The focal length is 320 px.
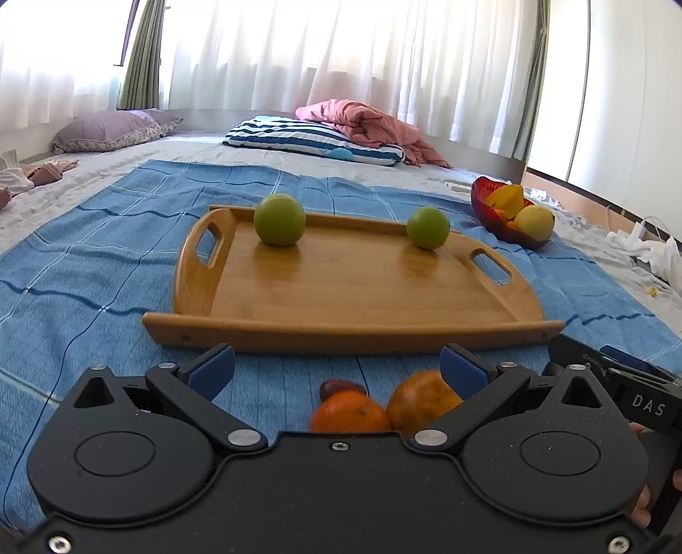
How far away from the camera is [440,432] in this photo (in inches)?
2.41

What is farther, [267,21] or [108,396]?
[267,21]

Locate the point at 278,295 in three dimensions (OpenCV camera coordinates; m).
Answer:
(-0.054, 0.024, 0.276)

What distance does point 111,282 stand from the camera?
0.812 feet

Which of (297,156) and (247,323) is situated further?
(297,156)

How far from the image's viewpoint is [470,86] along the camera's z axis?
60.93 inches

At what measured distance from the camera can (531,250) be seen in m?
0.569

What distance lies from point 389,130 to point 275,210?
1.004 m

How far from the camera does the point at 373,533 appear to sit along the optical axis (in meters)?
0.036

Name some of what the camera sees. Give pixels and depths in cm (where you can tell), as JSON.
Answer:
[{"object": "purple pillow", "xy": [111, 134], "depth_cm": 91.1}, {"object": "red bowl", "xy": [505, 231], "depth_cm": 57.5}, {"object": "small dark red fruit", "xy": [341, 387]}, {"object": "wooden tray", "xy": [350, 294], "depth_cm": 29.8}, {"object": "striped pillow", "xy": [311, 141], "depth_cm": 112.3}]

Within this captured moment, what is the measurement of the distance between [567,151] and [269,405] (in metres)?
1.770

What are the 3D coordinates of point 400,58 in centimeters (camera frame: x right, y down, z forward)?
(33.9, -116.6, 147.1)

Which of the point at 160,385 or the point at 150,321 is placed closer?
the point at 160,385

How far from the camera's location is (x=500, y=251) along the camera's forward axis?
1.607 feet

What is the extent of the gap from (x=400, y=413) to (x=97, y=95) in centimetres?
167.8

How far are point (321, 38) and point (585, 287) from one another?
1661mm

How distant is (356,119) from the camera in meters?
1.114

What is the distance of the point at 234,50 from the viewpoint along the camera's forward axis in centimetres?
134.7
